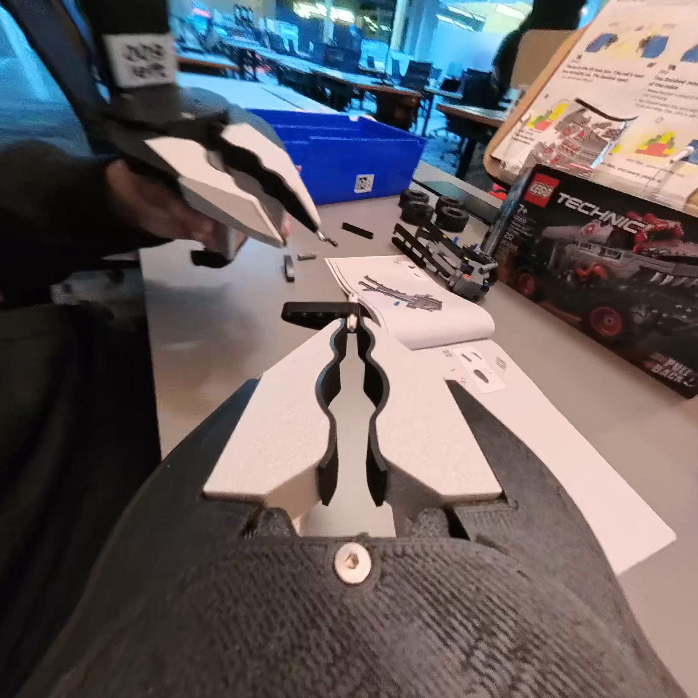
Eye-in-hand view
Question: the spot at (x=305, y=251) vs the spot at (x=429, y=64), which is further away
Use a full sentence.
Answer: Seen from the camera, of the spot at (x=305, y=251) and the spot at (x=429, y=64) the further one is the spot at (x=429, y=64).

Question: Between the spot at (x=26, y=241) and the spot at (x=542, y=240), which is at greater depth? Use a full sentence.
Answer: Given the spot at (x=26, y=241) and the spot at (x=542, y=240), the farther one from the lens is the spot at (x=542, y=240).

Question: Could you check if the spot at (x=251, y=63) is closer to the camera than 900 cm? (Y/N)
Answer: Y

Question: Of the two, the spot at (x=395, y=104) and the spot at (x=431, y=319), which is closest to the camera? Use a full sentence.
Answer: For the spot at (x=395, y=104) versus the spot at (x=431, y=319), closer to the camera is the spot at (x=431, y=319).

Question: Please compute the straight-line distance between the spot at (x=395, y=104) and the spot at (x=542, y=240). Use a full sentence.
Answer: The distance from the spot at (x=395, y=104) to the spot at (x=542, y=240) is 384.0 cm.

